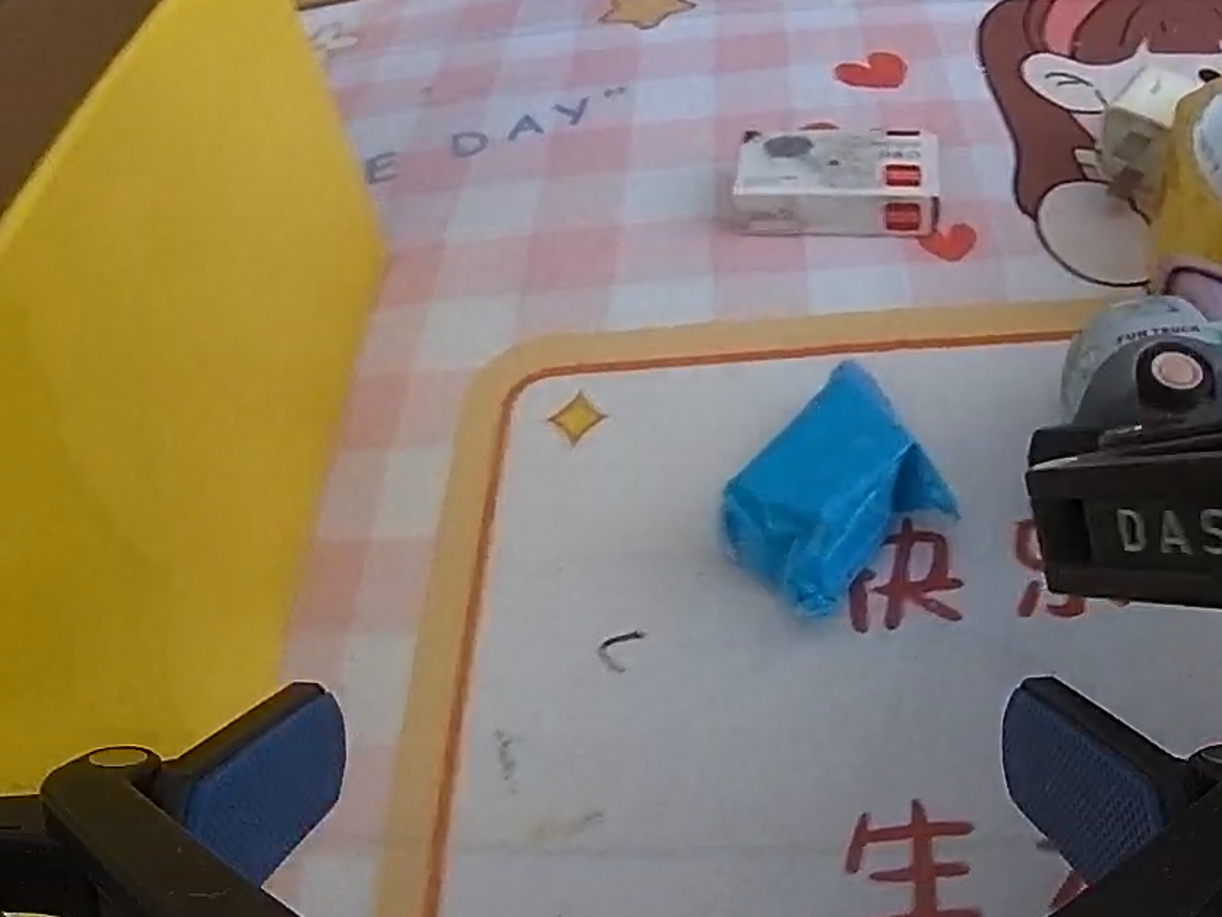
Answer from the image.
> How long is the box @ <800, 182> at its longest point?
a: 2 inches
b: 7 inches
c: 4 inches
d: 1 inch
a
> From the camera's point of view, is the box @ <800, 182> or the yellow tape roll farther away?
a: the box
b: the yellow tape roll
a
